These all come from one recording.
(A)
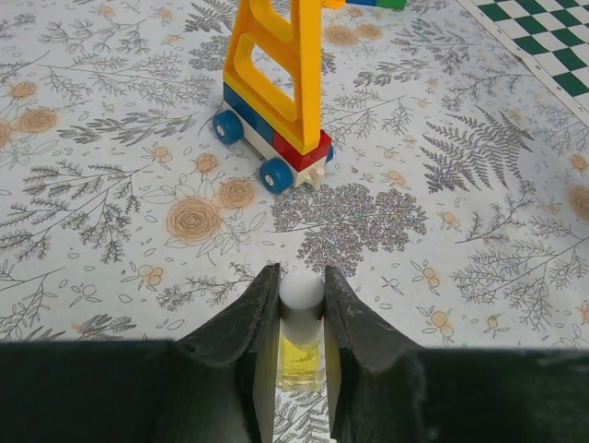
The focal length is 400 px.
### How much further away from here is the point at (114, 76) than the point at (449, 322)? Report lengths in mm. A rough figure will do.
About 83 mm further away.

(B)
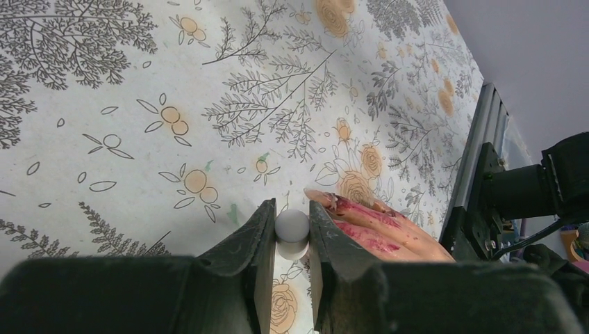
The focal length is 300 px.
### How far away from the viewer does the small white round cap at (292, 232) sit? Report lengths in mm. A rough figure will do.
Close to 122 mm.

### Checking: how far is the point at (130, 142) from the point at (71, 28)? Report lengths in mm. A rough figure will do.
I'd say 57 mm.

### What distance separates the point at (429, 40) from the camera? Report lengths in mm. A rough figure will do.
It's about 431 mm away.

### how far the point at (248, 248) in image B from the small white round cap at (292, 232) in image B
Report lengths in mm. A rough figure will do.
Close to 38 mm.

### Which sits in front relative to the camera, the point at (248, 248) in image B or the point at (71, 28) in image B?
The point at (248, 248) in image B is closest.

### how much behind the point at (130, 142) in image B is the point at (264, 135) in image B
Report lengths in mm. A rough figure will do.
Just about 52 mm.

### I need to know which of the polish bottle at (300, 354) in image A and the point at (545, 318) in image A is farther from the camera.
The point at (545, 318) in image A is more distant.

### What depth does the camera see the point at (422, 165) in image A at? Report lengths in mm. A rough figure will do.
Looks like 365 mm.

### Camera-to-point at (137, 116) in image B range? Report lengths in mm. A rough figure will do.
143 mm.

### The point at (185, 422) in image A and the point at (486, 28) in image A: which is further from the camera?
That's the point at (486, 28) in image A.

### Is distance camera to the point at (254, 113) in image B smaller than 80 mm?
Nope

